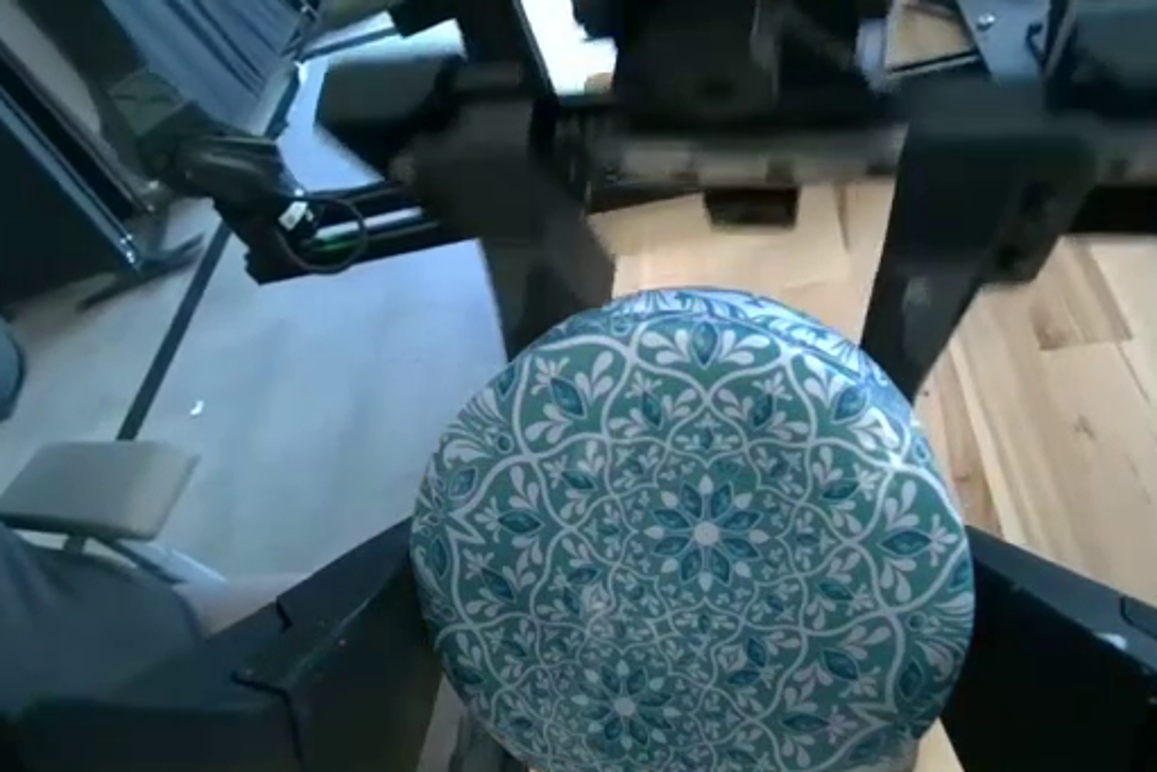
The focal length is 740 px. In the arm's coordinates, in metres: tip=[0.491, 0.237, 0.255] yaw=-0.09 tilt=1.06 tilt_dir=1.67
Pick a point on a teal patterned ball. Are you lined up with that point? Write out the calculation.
Teal patterned ball: pixel (698, 544)
Going straight down, the gripper lands at: (686, 530)
Error right in the picture ≈ 0.007 m
Error up in the picture ≈ -0.017 m
Picture right, in the arm's axes = (cos(yaw), sin(yaw)) = (cos(-0.09), sin(-0.09)) = (0.996, -0.090)
Picture up, in the arm's axes = (-sin(yaw), cos(yaw)) = (0.090, 0.996)
Move = error right · picture right + error up · picture up = 0.007 · (0.996, -0.090) + (-0.017) · (0.090, 0.996) = (0.005, -0.018) m
New position = tip + move = (0.491, 0.237) + (0.005, -0.018) = (0.496, 0.219) m
Distance to move = √(0.005² + (-0.018)²) = 0.019 m
Lined up (within 0.02 m)? 0.019 < 0.02, so yes
